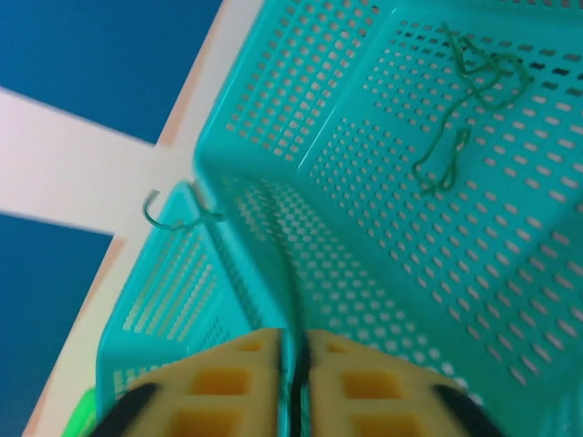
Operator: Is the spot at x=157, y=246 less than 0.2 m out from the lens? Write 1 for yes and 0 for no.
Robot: 0
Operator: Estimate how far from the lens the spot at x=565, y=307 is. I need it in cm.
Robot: Looking through the camera, the spot at x=565, y=307 is about 18.3 cm away.
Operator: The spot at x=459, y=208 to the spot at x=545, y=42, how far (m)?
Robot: Straight-line distance, the spot at x=459, y=208 to the spot at x=545, y=42: 0.113 m.
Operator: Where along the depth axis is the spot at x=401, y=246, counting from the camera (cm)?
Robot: The distance between the lens and the spot at x=401, y=246 is 26.7 cm.
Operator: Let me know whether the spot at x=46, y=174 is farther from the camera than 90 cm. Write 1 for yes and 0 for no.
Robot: 0
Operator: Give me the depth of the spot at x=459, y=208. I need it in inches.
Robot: From where the picture was taken, the spot at x=459, y=208 is about 9.5 in away.
